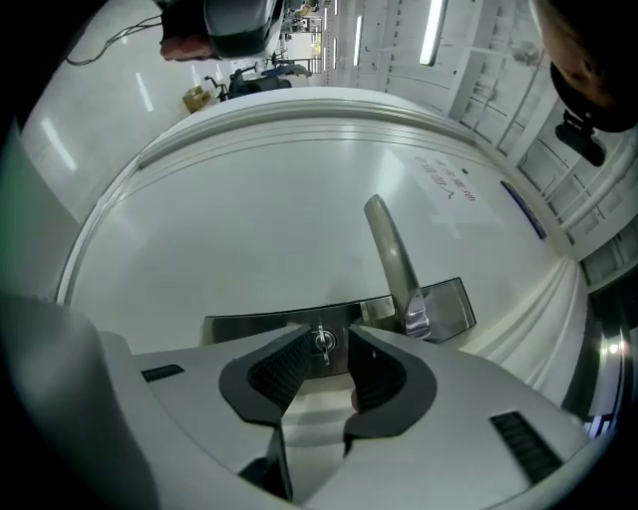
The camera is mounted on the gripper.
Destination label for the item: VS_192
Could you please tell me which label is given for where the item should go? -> VS_192
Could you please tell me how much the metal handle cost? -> I'm sorry, but the photo doesn't show how much the handle cost.
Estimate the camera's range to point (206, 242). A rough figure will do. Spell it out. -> Nineteen centimetres
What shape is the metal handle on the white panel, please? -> It is a long, slightly curved bar.
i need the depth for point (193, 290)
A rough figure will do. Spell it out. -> Sixteen centimetres
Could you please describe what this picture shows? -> A wide-angle view from a gripper shows its dark jaws in front of a white door-like panel with a metal handle and a key in a lock, inside a bright industrial-looking space.
